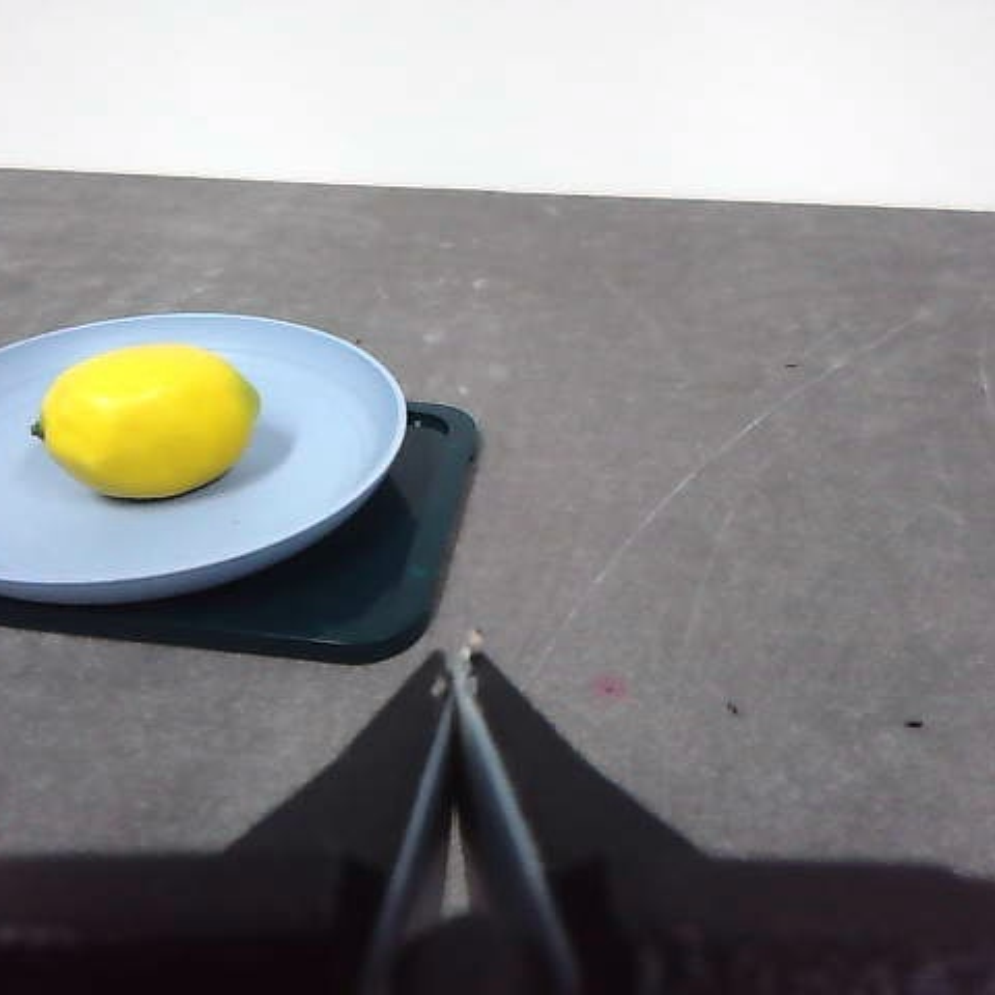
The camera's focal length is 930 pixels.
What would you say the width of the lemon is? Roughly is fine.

Probably around 74 millimetres.

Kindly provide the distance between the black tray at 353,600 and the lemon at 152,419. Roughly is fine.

I'd say 95 millimetres.

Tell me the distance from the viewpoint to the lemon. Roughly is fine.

326 millimetres.

